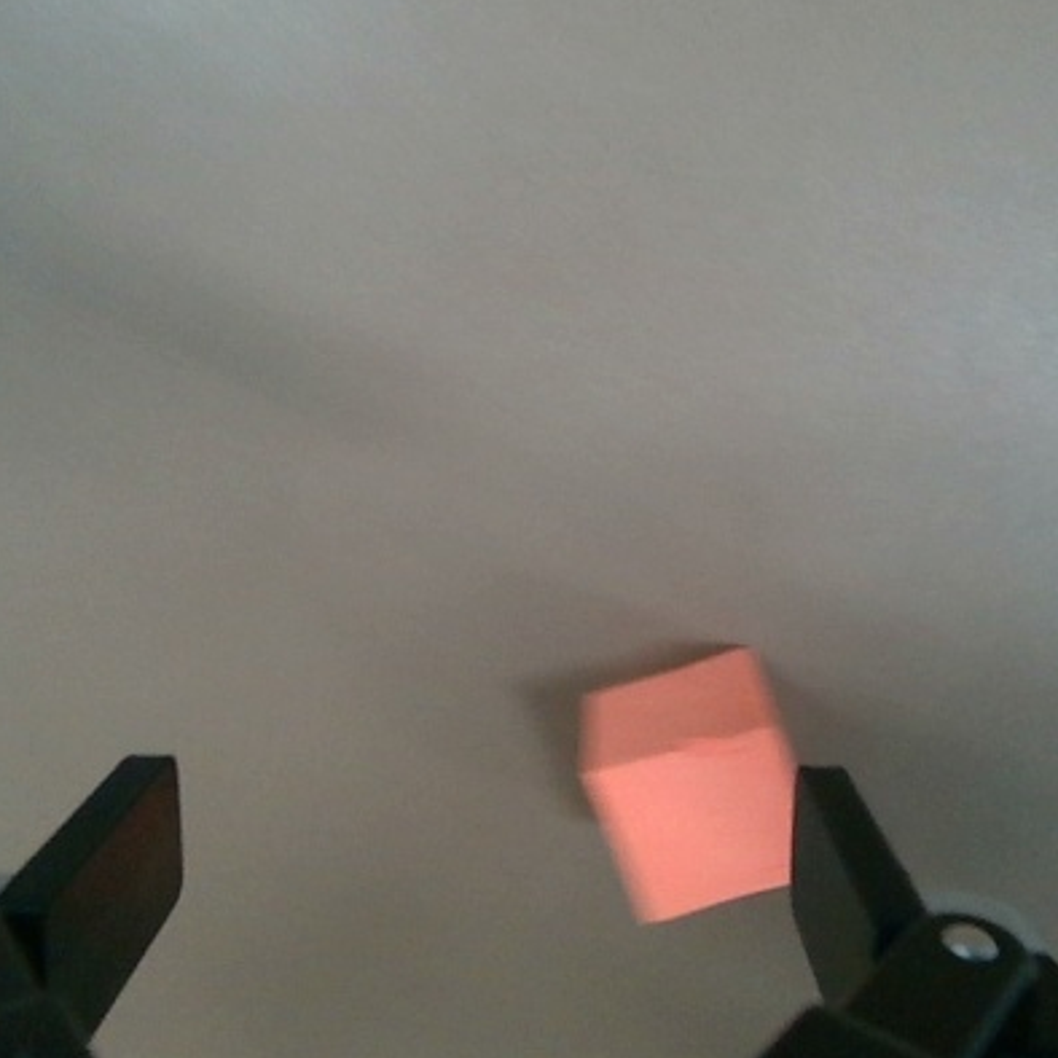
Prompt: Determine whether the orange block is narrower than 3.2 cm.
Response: no

